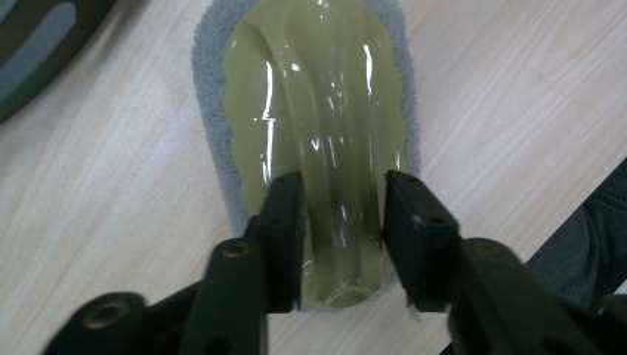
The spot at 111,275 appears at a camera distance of 0.148 m.
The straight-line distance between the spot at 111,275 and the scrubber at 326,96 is 0.131 m.
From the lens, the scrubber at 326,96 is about 0.091 m away.
